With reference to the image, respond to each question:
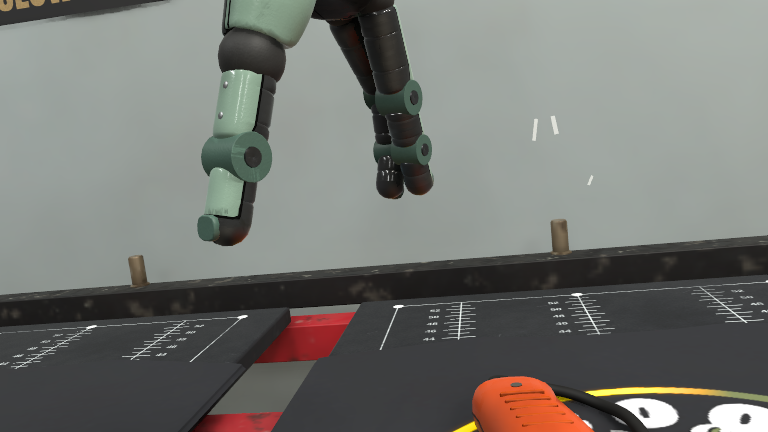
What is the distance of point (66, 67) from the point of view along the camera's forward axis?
2.735 ft

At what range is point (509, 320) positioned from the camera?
1.832 feet

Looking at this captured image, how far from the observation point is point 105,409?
46.0cm

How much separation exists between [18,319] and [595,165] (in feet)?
2.438

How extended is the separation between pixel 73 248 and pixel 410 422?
0.665 m

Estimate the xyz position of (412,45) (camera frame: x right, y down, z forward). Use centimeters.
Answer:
(3.5, -20.7, 76.5)

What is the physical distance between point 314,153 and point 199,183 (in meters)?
0.162

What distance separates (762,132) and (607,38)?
20.7cm

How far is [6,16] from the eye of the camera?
83.3 centimetres

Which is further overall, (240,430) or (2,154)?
(2,154)

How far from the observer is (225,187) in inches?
6.70

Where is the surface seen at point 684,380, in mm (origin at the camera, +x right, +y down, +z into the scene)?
(192, 105, 402)

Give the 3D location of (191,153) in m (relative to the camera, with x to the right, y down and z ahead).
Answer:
(-0.253, -0.082, 0.827)

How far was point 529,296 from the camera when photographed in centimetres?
62.4

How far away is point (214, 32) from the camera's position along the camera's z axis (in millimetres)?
798

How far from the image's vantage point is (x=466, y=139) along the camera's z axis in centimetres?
77.3

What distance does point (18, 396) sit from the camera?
506 mm

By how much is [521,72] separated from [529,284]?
0.253 metres

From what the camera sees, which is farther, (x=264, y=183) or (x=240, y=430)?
(x=264, y=183)

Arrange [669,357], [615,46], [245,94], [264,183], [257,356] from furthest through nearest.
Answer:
[264,183], [615,46], [257,356], [669,357], [245,94]

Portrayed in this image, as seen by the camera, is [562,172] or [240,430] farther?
[562,172]

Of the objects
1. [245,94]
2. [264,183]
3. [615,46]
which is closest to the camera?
[245,94]

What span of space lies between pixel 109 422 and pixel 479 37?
0.565 m
